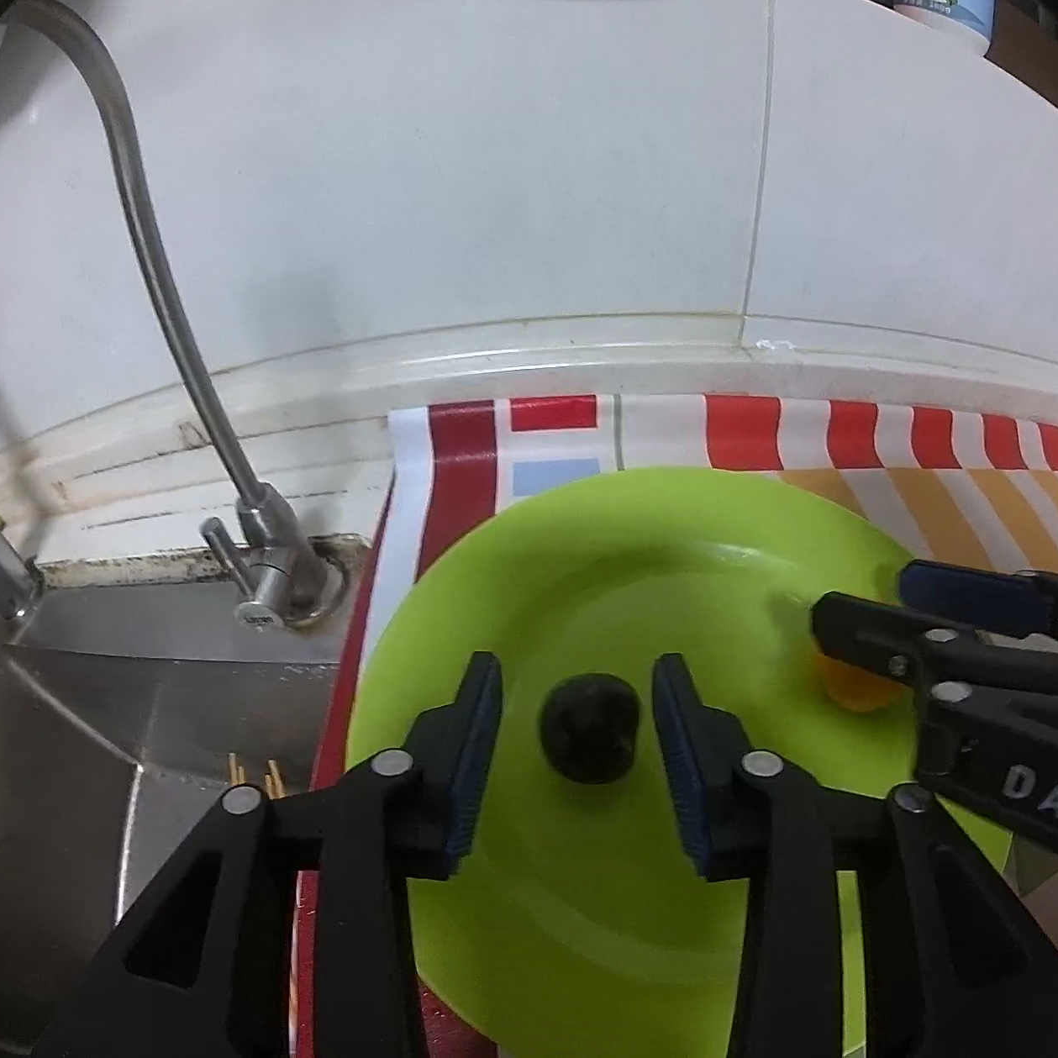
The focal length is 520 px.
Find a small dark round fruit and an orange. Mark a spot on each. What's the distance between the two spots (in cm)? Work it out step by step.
Small dark round fruit: at (589, 731), depth ~ 13.1 cm
Orange: at (856, 693), depth ~ 14.0 cm
Difference in the image plane ~ 8.5 cm
Depth difference = 14.0 - 13.1 = 0.9 cm
Distance = sqrt(difference in the image plane**2 + depth difference**2) = sqrt(8.5**2 + 0.9**2) = 8.5 cm
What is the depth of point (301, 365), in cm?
22.8
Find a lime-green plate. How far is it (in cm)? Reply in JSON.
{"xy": [667, 958], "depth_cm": 10.2}
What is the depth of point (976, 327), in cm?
23.5
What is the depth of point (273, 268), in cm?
18.9
